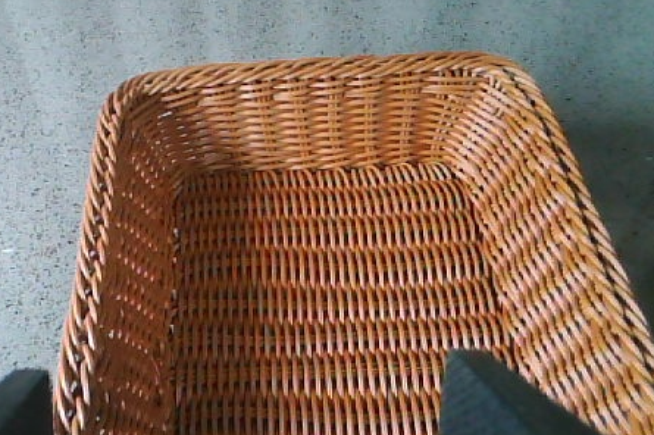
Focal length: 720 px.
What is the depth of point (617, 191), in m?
0.441
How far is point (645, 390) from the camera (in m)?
0.286
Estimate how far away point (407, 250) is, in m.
0.399
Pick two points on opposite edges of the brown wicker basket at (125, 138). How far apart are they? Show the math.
Actual span ≈ 24.5 cm
Edge pixels: (65, 329), (647, 329)
Span in pixels = 647 - 65 = 582 px
